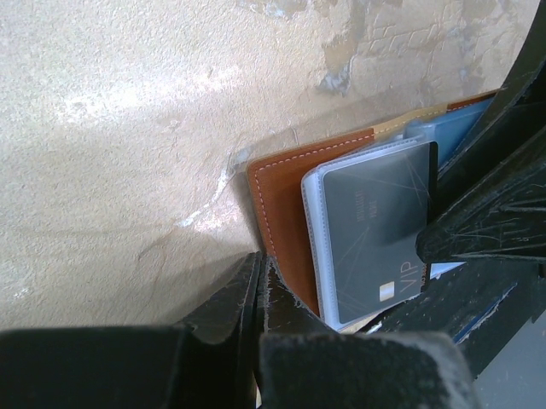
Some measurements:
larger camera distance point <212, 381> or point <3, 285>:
Point <3, 285>.
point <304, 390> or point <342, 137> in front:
Point <304, 390>.
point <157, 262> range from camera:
5.1 in.
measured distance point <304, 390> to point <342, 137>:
4.8 in.
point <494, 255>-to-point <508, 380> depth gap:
6.7 in.
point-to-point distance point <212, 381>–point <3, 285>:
3.7 in.
